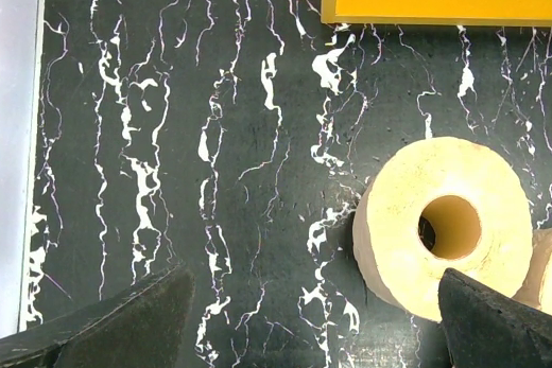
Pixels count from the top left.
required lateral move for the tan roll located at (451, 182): right
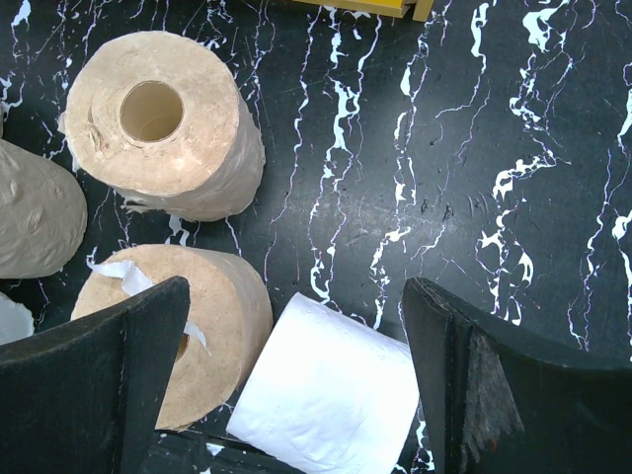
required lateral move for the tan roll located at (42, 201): left
